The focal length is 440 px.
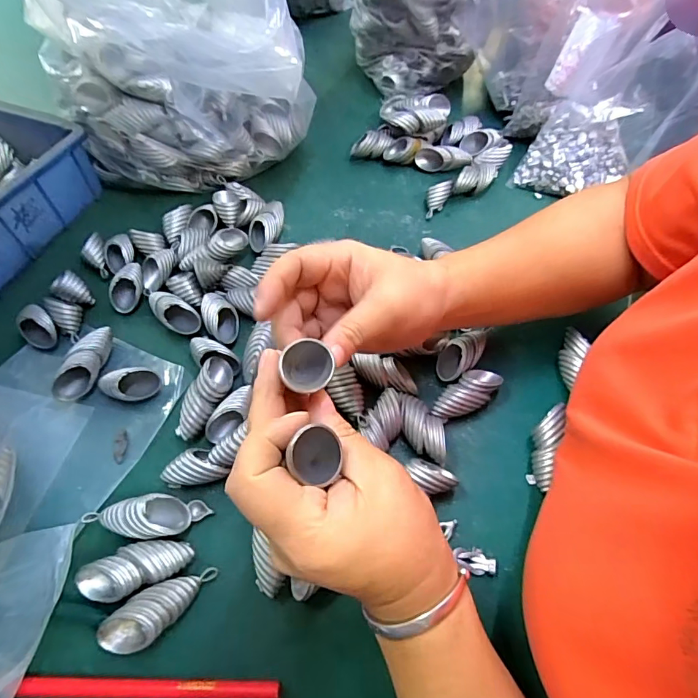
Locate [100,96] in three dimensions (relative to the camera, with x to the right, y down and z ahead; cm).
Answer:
(-23.9, -24.3, 42.6)

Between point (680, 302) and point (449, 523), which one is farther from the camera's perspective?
point (449, 523)

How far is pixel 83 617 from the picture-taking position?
266 mm

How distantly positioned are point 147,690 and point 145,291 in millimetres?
295

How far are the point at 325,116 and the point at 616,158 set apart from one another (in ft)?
1.13

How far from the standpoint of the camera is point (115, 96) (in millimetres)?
415

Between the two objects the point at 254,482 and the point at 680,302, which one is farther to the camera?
the point at 680,302

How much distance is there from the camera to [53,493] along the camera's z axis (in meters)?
0.31

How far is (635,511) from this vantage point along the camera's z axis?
0.18m

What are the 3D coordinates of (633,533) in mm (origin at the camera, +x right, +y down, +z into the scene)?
(115, 75, 179)

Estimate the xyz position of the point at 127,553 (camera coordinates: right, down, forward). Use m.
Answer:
(-0.138, 0.127, 0.276)

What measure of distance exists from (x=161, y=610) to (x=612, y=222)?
0.38m

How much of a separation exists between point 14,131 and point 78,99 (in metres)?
0.10

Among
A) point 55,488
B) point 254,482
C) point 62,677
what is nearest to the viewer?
point 254,482

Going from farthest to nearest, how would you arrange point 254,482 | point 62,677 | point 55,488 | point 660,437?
point 55,488 > point 62,677 > point 660,437 > point 254,482

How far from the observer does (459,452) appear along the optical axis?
33.3 centimetres

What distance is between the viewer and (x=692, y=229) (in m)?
0.25

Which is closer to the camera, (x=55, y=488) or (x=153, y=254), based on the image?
(x=55, y=488)

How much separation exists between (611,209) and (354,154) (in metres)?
0.30

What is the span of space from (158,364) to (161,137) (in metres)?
0.23

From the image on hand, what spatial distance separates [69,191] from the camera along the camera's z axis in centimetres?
44.0

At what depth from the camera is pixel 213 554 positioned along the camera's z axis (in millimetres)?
297

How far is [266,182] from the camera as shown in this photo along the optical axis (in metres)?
0.49
